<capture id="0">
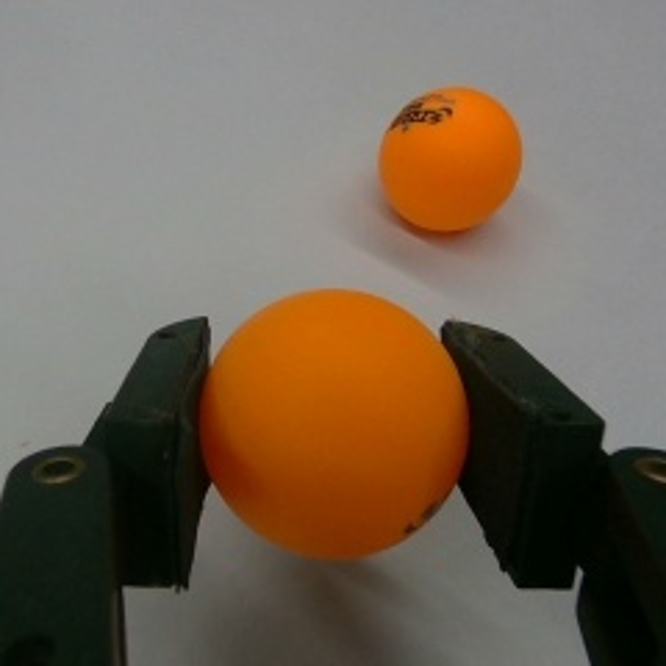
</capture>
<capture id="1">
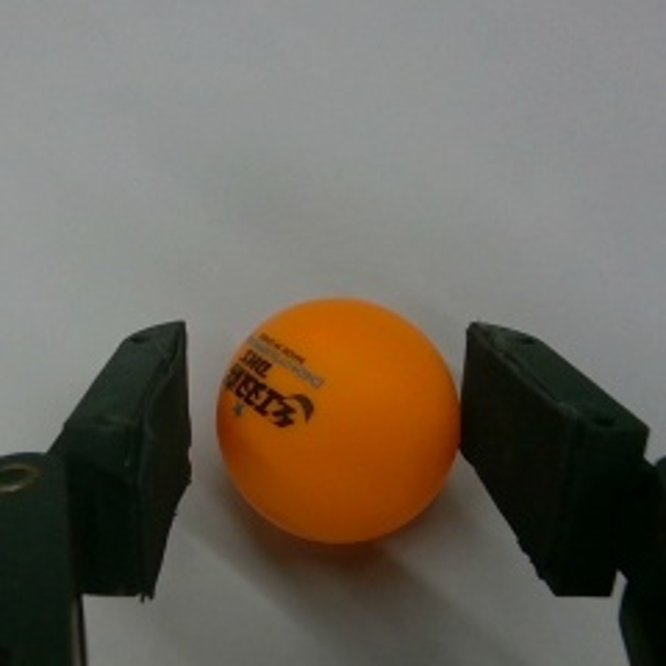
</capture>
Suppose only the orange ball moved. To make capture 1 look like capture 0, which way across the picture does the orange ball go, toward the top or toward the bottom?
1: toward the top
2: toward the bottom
1
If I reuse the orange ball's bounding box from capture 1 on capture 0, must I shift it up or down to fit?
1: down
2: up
2
